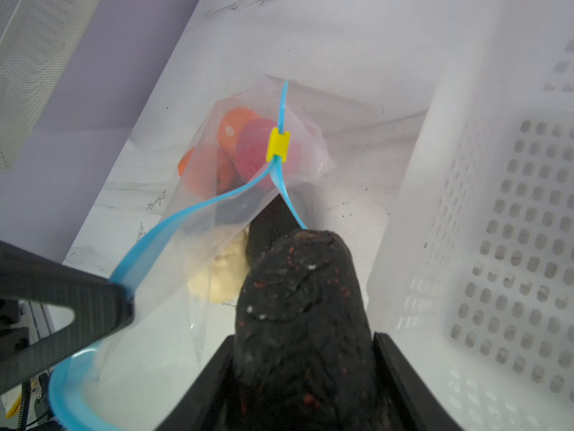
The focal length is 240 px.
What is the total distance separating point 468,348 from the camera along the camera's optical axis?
0.556 feet

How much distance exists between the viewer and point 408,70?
0.234 m

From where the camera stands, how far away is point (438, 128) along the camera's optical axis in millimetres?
113

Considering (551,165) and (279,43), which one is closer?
(551,165)

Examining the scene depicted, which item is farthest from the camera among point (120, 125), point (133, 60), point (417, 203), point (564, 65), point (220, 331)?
point (120, 125)

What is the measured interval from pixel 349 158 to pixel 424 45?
13.1 centimetres

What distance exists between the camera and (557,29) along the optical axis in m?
0.132

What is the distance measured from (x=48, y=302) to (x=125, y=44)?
20.81 inches

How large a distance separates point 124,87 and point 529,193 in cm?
62.6

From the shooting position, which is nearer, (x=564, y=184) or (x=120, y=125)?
(x=564, y=184)

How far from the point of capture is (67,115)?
17.96 inches

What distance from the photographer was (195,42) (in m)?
0.443

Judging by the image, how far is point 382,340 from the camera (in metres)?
0.084

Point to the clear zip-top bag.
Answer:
(196, 223)

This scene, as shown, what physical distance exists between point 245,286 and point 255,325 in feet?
0.045

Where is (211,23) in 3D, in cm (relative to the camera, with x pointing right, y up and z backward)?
(-13.2, 32.0, -43.1)

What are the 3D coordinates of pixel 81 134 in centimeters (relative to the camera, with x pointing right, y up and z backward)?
(-38.3, 14.3, -48.2)

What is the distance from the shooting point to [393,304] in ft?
0.363
